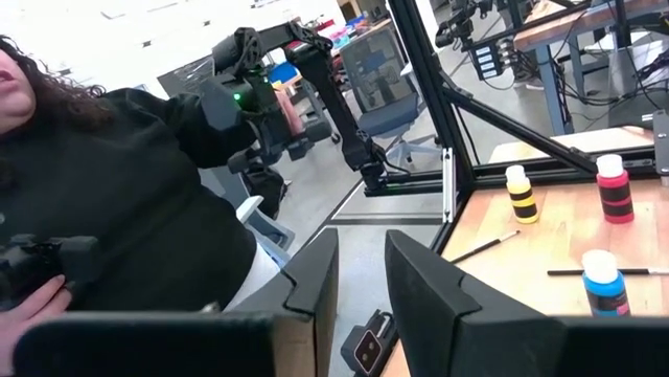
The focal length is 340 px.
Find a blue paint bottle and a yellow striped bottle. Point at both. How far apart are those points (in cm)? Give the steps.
Blue paint bottle: at (602, 276), depth ≈ 33.9 cm
Yellow striped bottle: at (518, 186), depth ≈ 54.1 cm
Offset across the image ≈ 9.4 cm
Depth offset = 54.1 − 33.9 = 20.2 cm
Total distance = √(offset across the image² + depth offset²) = √(9.4² + 20.2²) = 22.3 cm
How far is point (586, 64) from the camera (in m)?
2.636
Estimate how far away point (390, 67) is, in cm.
288.9
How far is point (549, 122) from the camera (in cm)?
237.7
